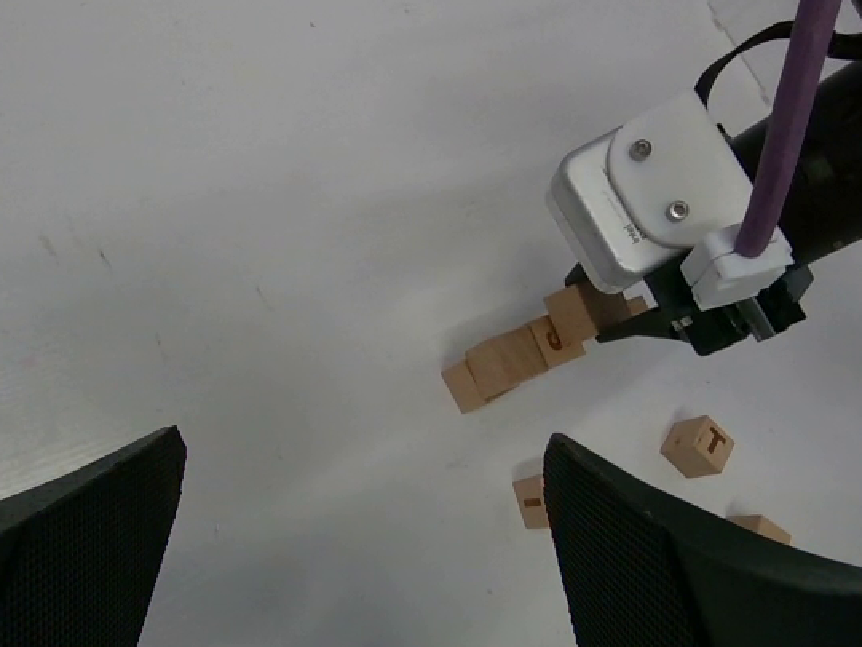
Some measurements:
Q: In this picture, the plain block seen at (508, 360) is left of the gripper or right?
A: right
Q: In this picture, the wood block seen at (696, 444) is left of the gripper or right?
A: right
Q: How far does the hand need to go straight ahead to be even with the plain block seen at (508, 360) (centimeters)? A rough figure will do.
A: roughly 14 cm
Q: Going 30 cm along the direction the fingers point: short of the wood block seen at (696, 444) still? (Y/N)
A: N
